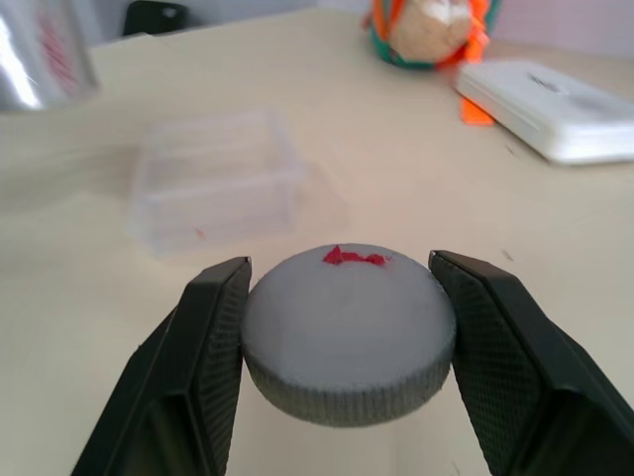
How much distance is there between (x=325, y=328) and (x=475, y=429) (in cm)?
3.5

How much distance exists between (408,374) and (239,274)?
0.040m

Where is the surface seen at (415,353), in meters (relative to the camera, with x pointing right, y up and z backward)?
(0.019, -0.022, -0.072)

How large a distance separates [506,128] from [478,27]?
0.172m

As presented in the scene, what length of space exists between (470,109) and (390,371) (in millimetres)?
372

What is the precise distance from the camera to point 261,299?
3.51 inches

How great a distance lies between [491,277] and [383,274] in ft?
0.080

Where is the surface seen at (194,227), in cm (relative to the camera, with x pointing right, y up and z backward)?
(-7.1, 0.6, -23.8)

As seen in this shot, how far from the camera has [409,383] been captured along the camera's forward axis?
0.224ft

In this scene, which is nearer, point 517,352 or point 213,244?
point 517,352

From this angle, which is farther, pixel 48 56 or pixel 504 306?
pixel 48 56

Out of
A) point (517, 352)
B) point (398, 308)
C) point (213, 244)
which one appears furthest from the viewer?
point (213, 244)

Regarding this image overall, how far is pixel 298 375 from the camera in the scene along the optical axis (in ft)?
0.229

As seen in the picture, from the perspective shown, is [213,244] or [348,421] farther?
[213,244]

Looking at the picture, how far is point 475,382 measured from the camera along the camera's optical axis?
75mm

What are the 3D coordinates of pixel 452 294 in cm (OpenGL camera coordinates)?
(3.1, -1.3, -8.6)

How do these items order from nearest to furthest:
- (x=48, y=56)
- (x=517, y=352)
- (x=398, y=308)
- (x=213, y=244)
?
(x=517, y=352)
(x=398, y=308)
(x=48, y=56)
(x=213, y=244)

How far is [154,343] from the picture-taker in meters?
0.066

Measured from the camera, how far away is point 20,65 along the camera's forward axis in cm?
16.2

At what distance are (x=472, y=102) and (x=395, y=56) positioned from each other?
13.9cm

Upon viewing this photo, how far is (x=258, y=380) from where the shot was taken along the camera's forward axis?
7.6cm

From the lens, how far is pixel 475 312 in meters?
0.075

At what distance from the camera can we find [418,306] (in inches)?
3.22
